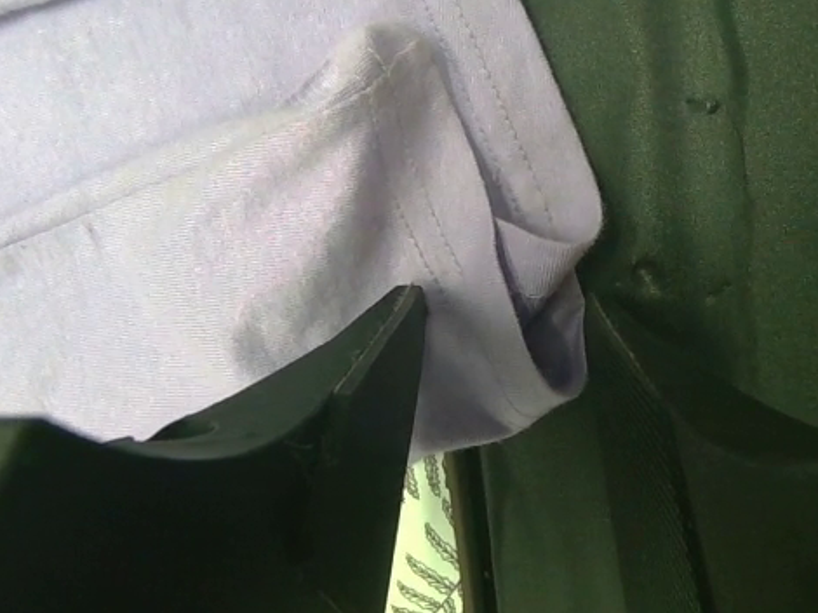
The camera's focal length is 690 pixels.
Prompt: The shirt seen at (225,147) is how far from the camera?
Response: 16.0 centimetres.

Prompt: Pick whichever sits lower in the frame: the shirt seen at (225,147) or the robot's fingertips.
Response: The robot's fingertips.

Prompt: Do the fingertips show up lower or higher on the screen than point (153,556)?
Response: Higher.

